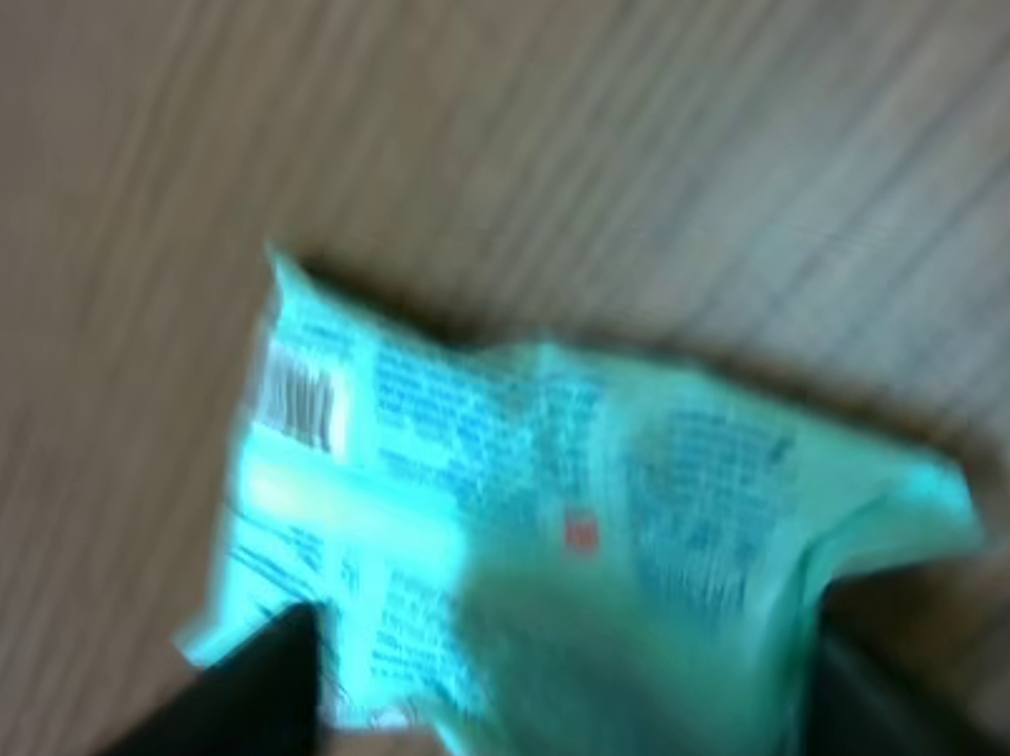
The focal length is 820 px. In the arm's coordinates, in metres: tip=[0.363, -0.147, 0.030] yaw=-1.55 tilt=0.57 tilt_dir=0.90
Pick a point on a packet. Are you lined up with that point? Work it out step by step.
Packet: at (569, 521)
Going straight down, the gripper lands at: (619, 593)
Error right in the picture ≈ -0.009 m
Error up in the picture ≈ 0.008 m
Picture right, in the arm's axes = (cos(yaw), sin(yaw)) = (cos(-1.55), sin(-1.55)) = (0.021, -1.000)
Picture up, in the arm's axes = (-sin(yaw), cos(yaw)) = (1.000, 0.021)
Move = error right * picture right + error up * picture up = -0.009 * (0.021, -1.000) + 0.008 * (1.000, 0.021) = (0.008, 0.009) m
Goal = tip + move = (0.363, -0.147) + (0.008, 0.009) = (0.371, -0.138) m
Length of the move = sqrt(0.008^2 + 0.009^2) = 0.012 m
Lined up (within 0.02 m)? 0.012 < 0.02, so yes
